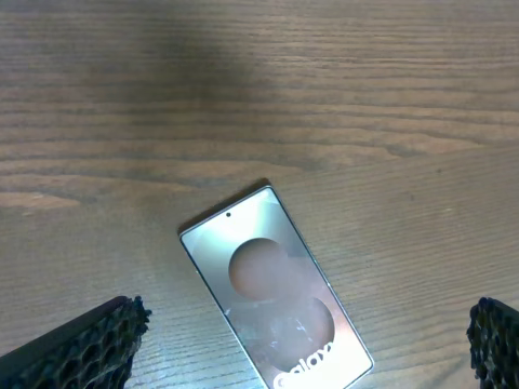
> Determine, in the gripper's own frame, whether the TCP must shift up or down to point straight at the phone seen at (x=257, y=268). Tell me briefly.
It's down in the gripper's frame.
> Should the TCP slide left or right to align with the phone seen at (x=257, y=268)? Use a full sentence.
The lateral correction needed for the phone seen at (x=257, y=268) is to the left.
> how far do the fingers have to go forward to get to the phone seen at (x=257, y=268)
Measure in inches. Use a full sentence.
Counting only the direction the gripper points, the phone seen at (x=257, y=268) is ahead of the jaw tips by 5.3 inches.
